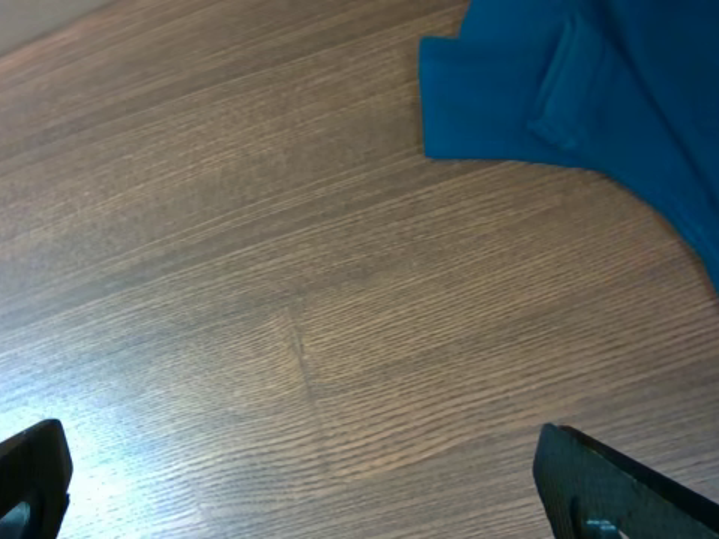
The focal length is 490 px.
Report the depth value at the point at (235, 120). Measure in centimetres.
Around 32.0 centimetres.
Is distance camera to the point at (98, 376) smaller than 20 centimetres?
No.
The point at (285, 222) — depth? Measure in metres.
Around 0.295 metres.
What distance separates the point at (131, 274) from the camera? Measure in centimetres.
Around 29.6 centimetres.
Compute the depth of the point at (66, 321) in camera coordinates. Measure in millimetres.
Around 292 millimetres.
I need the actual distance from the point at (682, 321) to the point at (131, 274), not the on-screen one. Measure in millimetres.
Around 309 millimetres.
